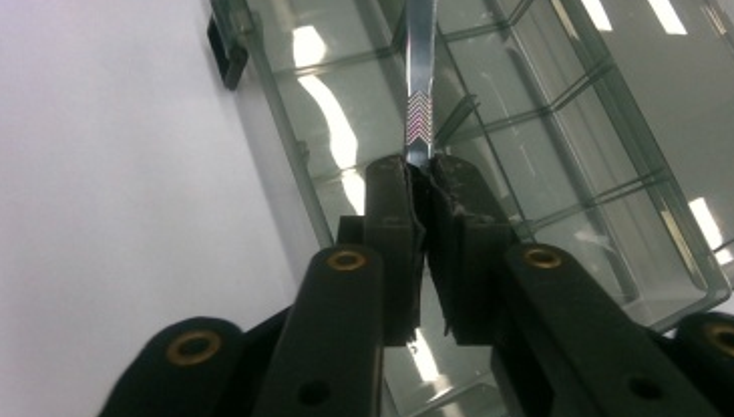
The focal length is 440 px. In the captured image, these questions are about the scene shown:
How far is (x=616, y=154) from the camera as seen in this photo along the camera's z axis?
7.10 inches

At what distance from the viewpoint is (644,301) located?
7.10 inches

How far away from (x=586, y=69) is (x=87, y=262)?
0.686 ft

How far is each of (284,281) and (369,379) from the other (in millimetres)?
118

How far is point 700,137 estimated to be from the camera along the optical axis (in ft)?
0.705

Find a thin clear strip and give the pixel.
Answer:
(419, 73)

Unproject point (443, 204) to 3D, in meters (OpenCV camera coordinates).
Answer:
(0.016, -0.001, 0.090)

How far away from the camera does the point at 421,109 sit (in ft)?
0.340

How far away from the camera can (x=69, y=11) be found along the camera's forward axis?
0.585 ft

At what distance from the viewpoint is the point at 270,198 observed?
172mm

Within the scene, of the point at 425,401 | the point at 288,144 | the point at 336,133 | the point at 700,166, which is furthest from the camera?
the point at 700,166

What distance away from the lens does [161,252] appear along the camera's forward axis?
0.161 metres

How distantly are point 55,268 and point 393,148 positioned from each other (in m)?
0.131

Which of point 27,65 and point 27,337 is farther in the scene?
point 27,65

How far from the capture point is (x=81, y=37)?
0.176 meters

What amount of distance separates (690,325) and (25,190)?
0.196m

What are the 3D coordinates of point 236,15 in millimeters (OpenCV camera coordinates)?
(-44, -65, 148)

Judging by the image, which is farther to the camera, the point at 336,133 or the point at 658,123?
the point at 658,123
